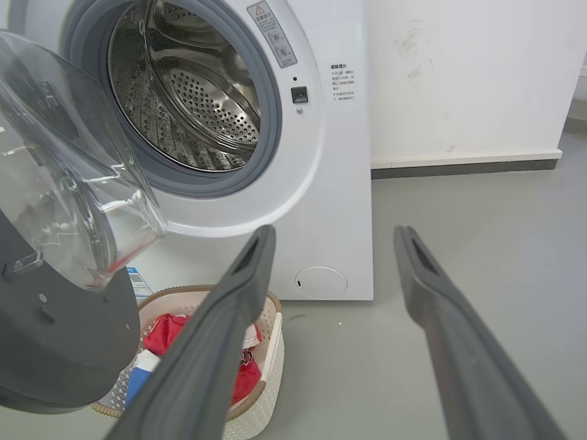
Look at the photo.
What's the camera depth reading for the spot at pixel x=54, y=405? Answer in a sentence.
Seen from the camera, the spot at pixel x=54, y=405 lies at a depth of 22 cm.

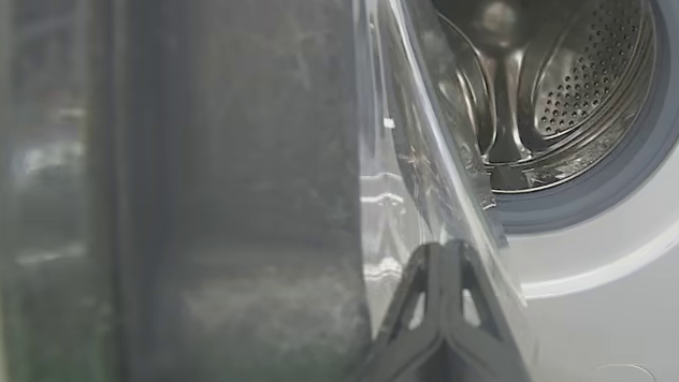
What's the camera depth reading for the spot at pixel x=661, y=380? Answer in a sentence.
Seen from the camera, the spot at pixel x=661, y=380 lies at a depth of 61 cm.

